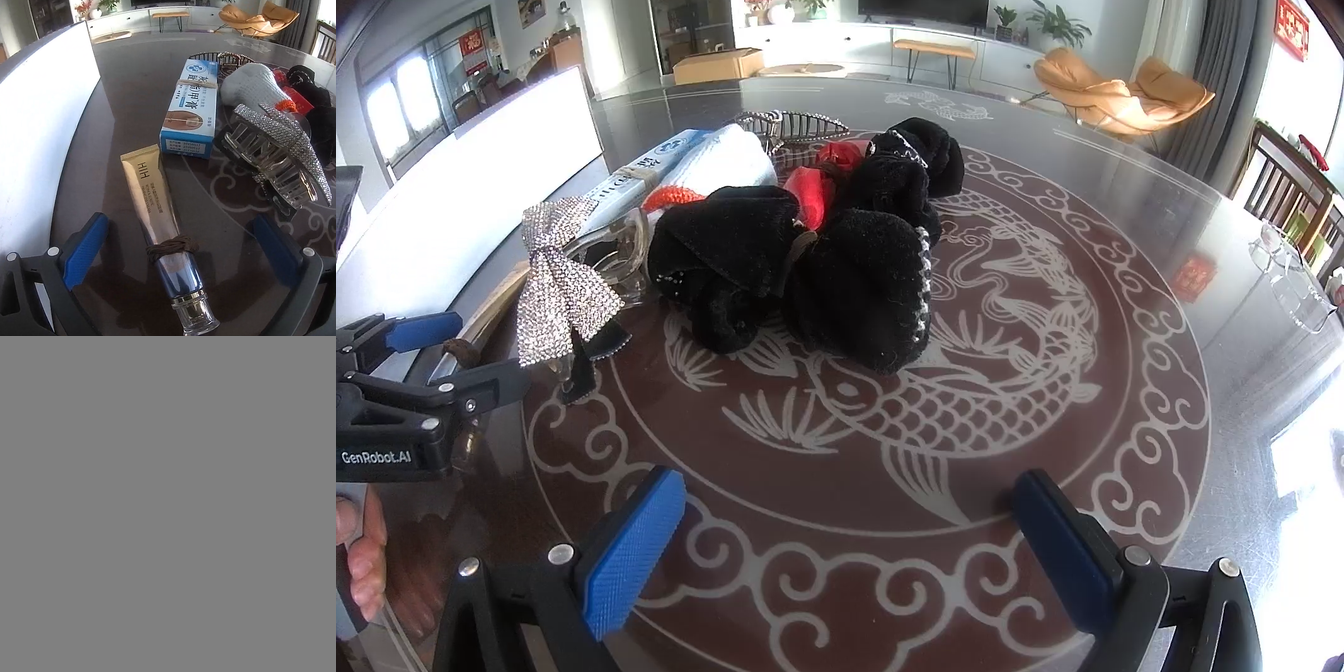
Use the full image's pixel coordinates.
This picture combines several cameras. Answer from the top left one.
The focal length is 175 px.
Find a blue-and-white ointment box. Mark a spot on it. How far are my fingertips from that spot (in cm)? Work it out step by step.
Where the fingertips would meet: pixel (180, 209), depth ≈ 13.1 cm
Blue-and-white ointment box: pixel (194, 107), depth ≈ 15.1 cm
Ahead = object depth - fingertip depth = 15.1 - 13.1 = 2.0 cm
Right of the fingertips ≈ 1.3 cm
Down from the fingertips ≈ -8.6 cm
Total distance = sqrt(ahead^2 + right^2 + down^2) = sqrt(2.0^2 + 1.3^2 + (-8.6)^2) = 8.9 cm
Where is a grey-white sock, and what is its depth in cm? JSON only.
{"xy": [252, 87], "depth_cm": 15.3}
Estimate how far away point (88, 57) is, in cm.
18.1
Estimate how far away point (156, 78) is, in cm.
23.3
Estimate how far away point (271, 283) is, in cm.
9.4
